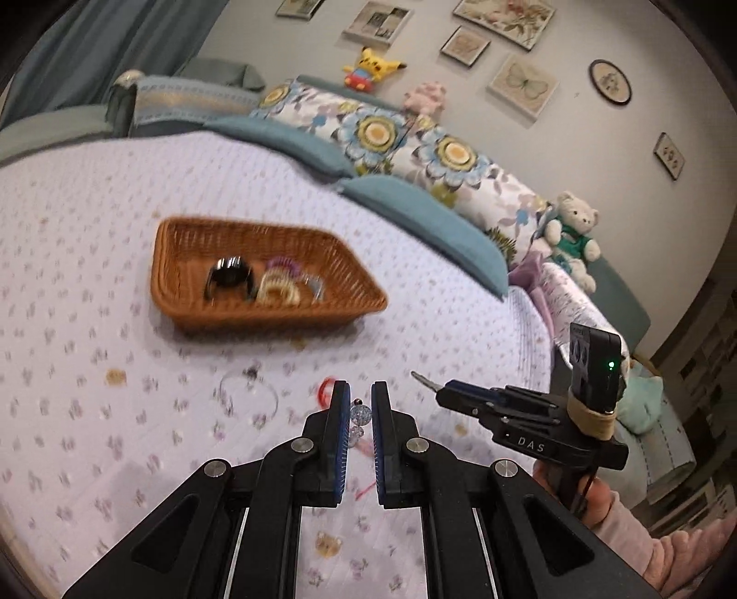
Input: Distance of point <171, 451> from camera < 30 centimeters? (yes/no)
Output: Yes.
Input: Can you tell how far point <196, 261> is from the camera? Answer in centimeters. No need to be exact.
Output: 34 centimeters.
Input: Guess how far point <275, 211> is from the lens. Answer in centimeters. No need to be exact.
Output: 61 centimeters.
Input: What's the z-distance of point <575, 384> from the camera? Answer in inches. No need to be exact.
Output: 7 inches.
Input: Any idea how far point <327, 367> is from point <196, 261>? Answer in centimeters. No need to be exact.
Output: 23 centimeters.
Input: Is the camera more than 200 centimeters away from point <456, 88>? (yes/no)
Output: No.
